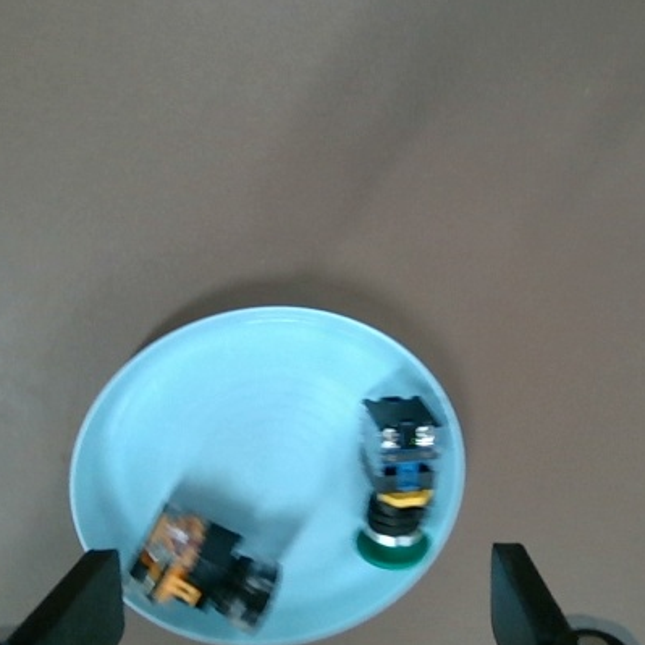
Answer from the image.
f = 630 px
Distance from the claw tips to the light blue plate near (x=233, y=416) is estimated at 0.145 m.
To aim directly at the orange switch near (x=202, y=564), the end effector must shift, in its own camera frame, down.
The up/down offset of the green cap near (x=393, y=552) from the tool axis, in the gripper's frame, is 0.063 m down.
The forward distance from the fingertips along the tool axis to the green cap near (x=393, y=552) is 0.139 m.
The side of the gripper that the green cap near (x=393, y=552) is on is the right.
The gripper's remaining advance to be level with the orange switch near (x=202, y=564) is 0.124 m.
